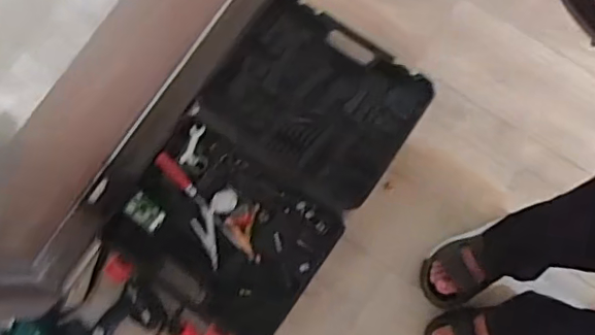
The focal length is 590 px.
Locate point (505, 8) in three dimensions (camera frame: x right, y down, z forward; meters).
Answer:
(0.469, -0.357, 1.318)

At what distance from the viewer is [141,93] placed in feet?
4.112

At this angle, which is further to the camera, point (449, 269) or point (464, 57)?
point (464, 57)

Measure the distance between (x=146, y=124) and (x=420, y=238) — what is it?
2.040 feet

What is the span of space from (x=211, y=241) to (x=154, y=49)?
430 millimetres

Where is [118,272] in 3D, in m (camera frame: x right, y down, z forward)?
(-0.349, 0.205, 1.150)

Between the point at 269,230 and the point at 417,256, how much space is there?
12.04 inches

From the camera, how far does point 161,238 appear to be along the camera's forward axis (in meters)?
1.167

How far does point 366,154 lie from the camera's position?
4.041 ft

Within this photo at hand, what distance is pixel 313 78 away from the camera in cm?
123.4

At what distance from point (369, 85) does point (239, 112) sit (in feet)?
0.915

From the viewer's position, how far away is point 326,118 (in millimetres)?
1232

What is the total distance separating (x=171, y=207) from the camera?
1185mm

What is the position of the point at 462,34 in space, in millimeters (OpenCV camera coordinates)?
(365, -294, 1298)

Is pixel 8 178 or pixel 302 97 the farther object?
pixel 302 97

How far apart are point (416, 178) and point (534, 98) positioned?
0.313 meters

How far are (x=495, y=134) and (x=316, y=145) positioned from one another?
1.261 feet

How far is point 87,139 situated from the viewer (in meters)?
1.191

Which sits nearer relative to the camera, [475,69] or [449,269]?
[449,269]

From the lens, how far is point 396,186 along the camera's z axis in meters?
1.226

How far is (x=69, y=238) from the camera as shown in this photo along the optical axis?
1157mm
